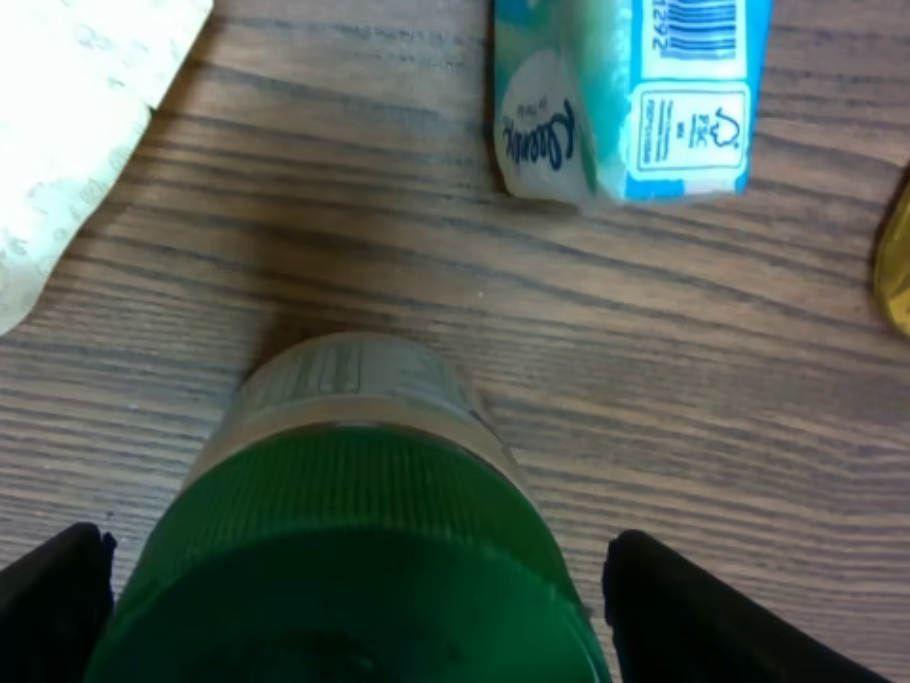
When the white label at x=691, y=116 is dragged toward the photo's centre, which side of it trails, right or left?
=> Right
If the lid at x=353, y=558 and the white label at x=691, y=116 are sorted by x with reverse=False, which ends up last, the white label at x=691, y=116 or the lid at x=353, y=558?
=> The white label
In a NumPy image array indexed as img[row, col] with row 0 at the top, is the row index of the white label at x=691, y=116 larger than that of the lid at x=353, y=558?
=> No
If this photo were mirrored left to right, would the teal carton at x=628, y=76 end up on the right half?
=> No
